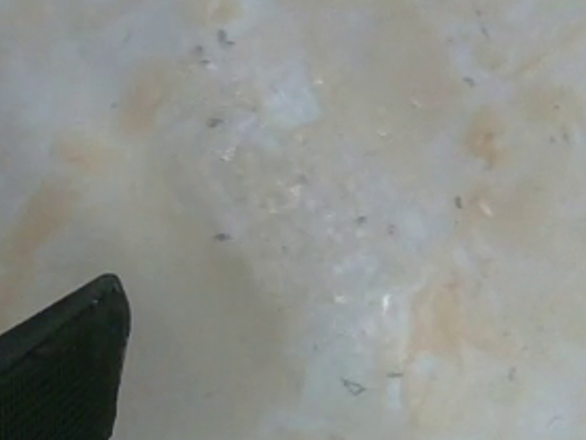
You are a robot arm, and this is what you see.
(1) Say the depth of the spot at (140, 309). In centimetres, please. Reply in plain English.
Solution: That's 20.1 cm.
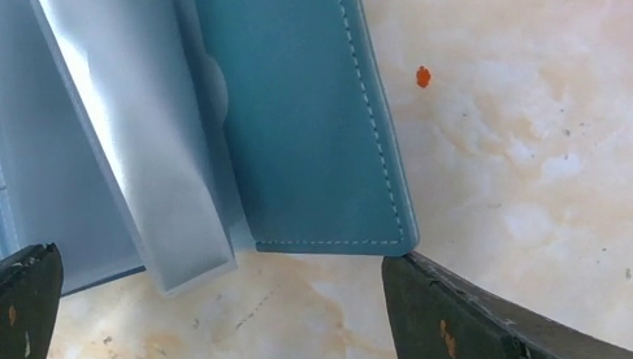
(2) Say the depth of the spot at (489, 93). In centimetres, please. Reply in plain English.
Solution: That's 19.8 cm.
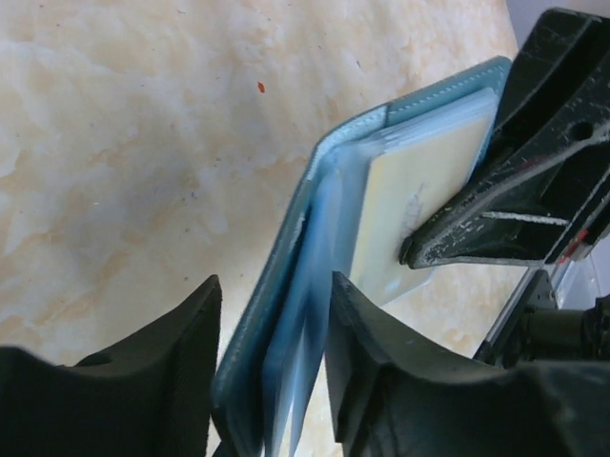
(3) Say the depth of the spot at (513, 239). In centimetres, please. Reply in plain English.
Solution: That's 20.2 cm.
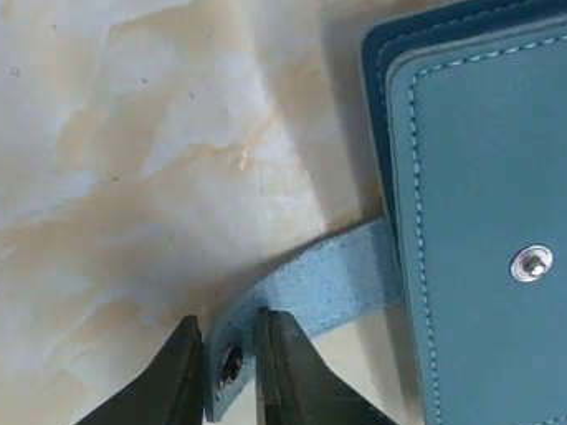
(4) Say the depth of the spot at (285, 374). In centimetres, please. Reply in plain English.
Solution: That's 10.9 cm.
